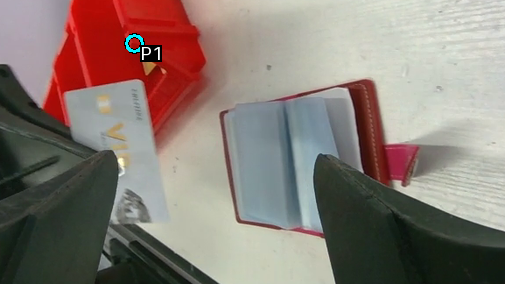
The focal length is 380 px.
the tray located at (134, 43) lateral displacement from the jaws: left by 7.2 centimetres
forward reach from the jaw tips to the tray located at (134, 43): 17.2 centimetres
